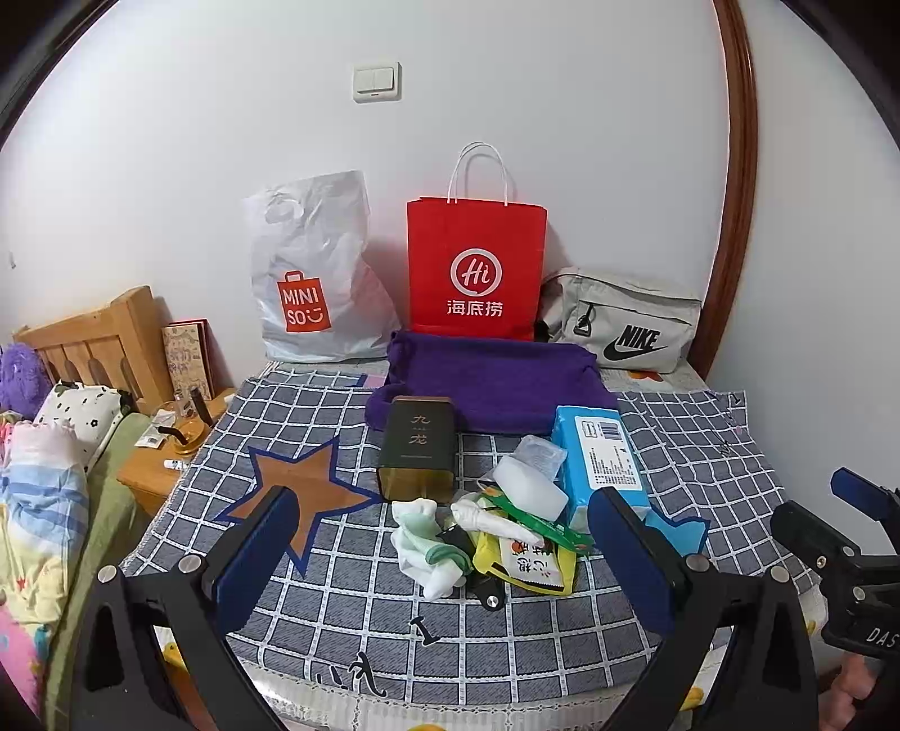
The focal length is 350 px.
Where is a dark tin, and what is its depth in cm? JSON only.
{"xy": [415, 449], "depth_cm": 35.3}
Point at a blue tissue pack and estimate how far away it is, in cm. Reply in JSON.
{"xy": [598, 455], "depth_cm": 35.5}
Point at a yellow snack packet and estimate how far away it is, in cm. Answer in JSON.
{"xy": [525, 564], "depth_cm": 26.7}
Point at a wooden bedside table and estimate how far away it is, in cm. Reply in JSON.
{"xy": [157, 468], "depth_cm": 55.6}
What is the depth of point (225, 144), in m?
0.49
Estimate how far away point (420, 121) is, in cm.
49.7
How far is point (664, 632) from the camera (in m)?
0.05
